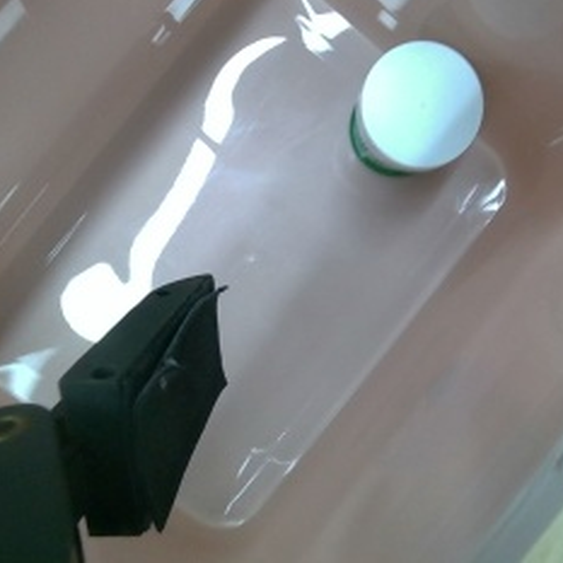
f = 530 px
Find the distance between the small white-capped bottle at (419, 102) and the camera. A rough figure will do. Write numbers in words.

seventeen centimetres

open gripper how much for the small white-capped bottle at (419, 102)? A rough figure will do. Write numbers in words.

four centimetres

